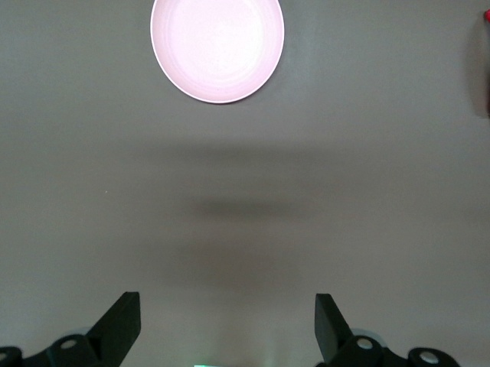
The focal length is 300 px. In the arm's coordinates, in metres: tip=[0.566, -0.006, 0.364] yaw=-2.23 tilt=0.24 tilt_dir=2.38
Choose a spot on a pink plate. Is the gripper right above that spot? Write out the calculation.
Pink plate: at (218, 47)
Going straight down, the gripper lands at: (246, 153)
Gap right in the image ≈ -0.041 m
Gap up in the image ≈ 0.168 m
Image right, in the arm's axes = (cos(yaw), sin(yaw)) = (cos(-2.23), sin(-2.23)) = (-0.612, -0.790)
Image up, in the arm's axes = (-sin(yaw), cos(yaw)) = (0.790, -0.612)
Move = gap right · image right + gap up · image up = -0.041 · (-0.612, -0.790) + 0.168 · (0.790, -0.612) = (0.158, -0.070) m
Target = tip + move = (0.566, -0.006) + (0.158, -0.070) = (0.724, -0.076) m
Distance to move = √(0.158² + (-0.070)²) = 0.173 m
Lined up (within 0.02 m)? 0.173 ≥ 0.02, so no
